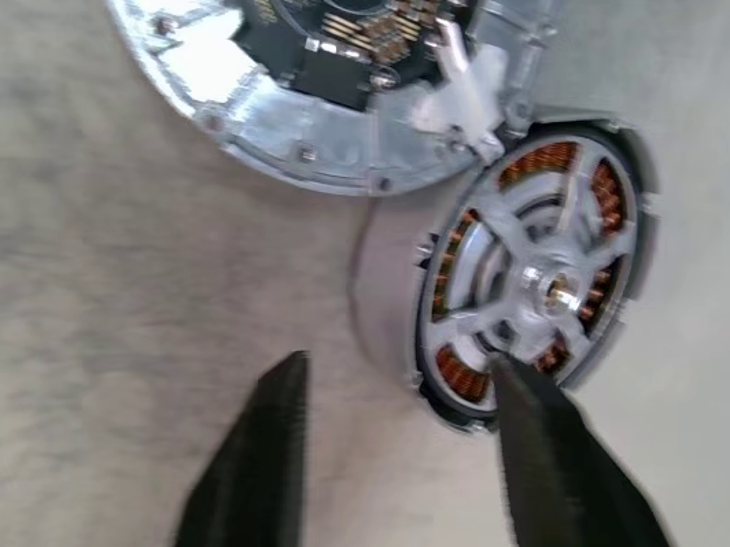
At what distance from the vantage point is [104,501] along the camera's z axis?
0.133 meters

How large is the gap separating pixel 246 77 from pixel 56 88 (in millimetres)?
37

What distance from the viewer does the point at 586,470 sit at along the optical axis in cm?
7.1

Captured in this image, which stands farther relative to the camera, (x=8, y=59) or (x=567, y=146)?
(x=567, y=146)

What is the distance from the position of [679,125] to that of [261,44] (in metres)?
0.185

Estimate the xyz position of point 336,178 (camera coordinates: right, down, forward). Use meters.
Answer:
(-0.006, -0.020, 0.117)

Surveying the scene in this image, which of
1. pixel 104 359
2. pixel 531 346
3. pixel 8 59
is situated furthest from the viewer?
pixel 531 346

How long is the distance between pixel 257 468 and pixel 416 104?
8.4cm

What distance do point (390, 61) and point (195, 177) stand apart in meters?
0.050

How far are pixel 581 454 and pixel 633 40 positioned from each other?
16.7 cm

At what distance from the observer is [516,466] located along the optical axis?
8.6 centimetres

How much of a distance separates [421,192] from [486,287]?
32 mm

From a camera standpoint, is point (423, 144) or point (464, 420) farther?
point (464, 420)

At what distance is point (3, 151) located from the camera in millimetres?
102

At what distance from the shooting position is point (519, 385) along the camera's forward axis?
0.089 metres

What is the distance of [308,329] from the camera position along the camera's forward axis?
0.495 ft

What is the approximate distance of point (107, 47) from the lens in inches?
4.15

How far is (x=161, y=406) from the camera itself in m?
0.135

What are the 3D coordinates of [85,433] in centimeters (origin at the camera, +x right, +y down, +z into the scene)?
(-6.7, 3.9, 12.6)

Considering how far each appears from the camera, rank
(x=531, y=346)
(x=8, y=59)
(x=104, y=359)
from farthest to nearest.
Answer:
(x=531, y=346)
(x=104, y=359)
(x=8, y=59)

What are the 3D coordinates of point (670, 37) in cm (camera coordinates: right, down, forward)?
(10.9, -8.4, 20.0)

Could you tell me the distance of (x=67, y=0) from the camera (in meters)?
0.100

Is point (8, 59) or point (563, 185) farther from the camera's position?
point (563, 185)
